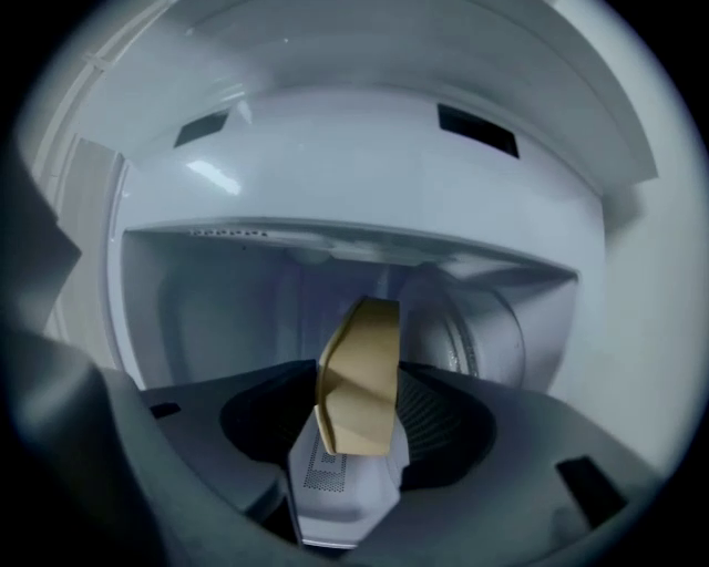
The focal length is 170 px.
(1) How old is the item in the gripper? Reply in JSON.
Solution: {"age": null, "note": "can't tell from the photo"}
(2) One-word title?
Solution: Gripping
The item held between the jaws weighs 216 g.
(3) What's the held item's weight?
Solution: 216 g
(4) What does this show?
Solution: A fisheye view of a gripper holding a tan, curved-sided object in front of a pale, hollow plastic compartment.
(5) Tell me the distance between the camera and the tan food container seen at (361, 371). Give it in cm. Roughly is fine.
Solution: 9 centimetres.
